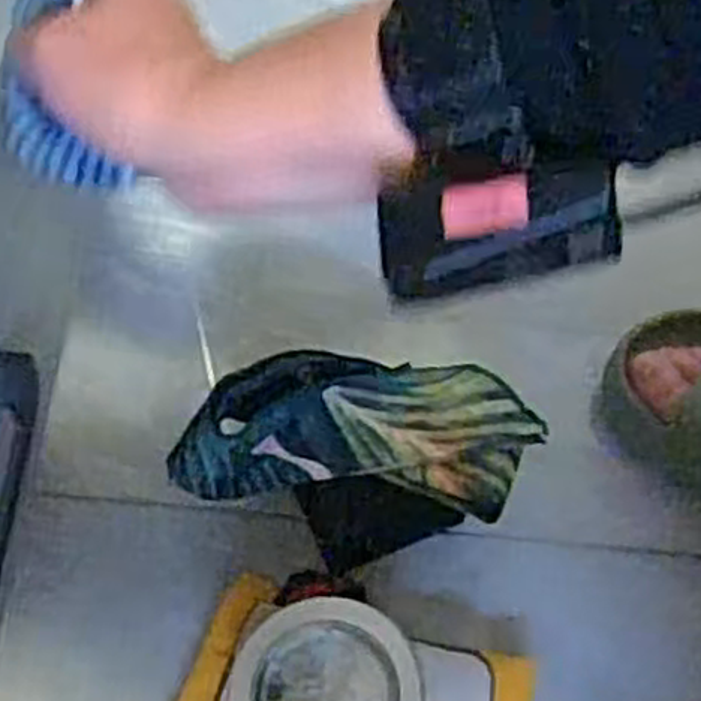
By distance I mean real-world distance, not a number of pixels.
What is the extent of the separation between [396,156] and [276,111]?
0.042m

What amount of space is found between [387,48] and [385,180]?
39 millimetres

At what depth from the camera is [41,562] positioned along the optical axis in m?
0.593

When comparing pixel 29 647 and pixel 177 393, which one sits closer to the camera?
pixel 29 647

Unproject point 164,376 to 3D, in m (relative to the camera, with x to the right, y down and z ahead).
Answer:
(-0.109, 0.016, 0.652)

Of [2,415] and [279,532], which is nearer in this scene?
[2,415]

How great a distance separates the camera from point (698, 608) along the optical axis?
1.898 feet

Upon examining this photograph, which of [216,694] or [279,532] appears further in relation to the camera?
[279,532]

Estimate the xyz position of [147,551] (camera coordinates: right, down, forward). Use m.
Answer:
(-0.110, 0.109, 0.600)

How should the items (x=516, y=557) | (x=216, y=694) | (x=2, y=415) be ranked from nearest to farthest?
(x=2, y=415), (x=216, y=694), (x=516, y=557)

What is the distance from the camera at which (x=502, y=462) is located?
55.0 cm

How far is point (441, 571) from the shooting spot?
0.588m

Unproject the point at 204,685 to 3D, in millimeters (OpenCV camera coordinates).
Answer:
(-72, 166, 544)

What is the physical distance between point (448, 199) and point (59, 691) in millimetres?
374

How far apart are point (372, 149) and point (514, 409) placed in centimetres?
24.4

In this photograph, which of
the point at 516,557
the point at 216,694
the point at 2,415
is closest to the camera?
the point at 2,415

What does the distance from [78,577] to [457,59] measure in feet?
1.249

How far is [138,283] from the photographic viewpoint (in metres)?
0.656

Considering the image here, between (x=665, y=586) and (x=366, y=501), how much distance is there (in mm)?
168

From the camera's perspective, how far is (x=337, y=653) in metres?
0.534

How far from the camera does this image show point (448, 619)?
570 mm

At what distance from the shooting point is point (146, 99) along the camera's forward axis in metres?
0.349

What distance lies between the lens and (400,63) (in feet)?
1.091
